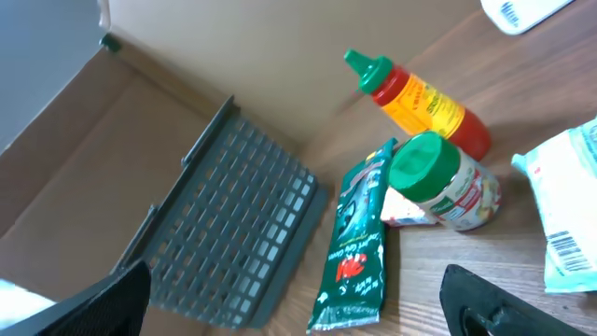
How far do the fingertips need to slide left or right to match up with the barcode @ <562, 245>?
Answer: It comes to 16.5 cm to the right.
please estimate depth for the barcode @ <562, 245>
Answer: 18.6 cm.
